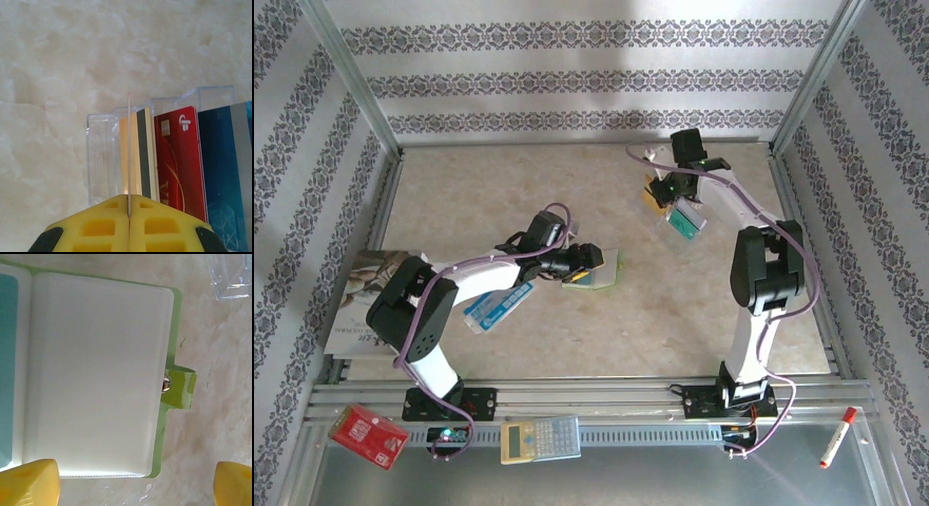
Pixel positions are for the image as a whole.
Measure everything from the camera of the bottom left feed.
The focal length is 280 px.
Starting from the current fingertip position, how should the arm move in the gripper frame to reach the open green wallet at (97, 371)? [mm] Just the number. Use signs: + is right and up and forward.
(-19, +14, +52)

